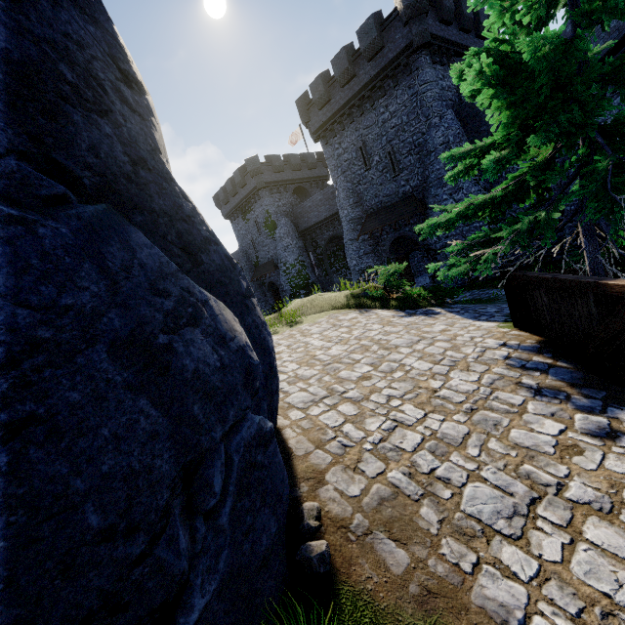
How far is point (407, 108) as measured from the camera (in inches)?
780

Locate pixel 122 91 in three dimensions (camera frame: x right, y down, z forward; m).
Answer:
(-1.23, -1.43, 2.03)

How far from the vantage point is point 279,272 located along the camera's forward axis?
37062 mm

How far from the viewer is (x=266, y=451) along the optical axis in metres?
2.21

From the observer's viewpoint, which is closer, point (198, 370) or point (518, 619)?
point (198, 370)

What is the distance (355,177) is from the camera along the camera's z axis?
24.5 m

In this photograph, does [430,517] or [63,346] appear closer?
[63,346]

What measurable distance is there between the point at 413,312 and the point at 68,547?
936 centimetres

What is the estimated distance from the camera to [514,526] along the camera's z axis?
276 centimetres

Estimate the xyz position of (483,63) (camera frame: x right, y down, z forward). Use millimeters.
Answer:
(2554, -3703, 4656)

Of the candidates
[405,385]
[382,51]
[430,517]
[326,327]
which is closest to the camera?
[430,517]

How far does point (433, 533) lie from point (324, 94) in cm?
2701

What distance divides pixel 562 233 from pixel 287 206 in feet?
85.4

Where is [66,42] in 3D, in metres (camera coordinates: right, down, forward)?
(-1.28, -1.41, 1.63)

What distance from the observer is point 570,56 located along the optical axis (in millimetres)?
4207

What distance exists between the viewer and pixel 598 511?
8.91ft

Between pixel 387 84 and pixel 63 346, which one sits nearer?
pixel 63 346

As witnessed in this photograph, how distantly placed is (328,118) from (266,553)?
27.4 metres

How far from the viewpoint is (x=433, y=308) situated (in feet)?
32.1

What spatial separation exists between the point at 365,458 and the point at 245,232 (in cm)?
3912

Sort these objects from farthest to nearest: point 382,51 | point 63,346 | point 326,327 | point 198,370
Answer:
point 382,51, point 326,327, point 198,370, point 63,346

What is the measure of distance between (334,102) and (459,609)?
89.5ft

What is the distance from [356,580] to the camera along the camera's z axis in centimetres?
253
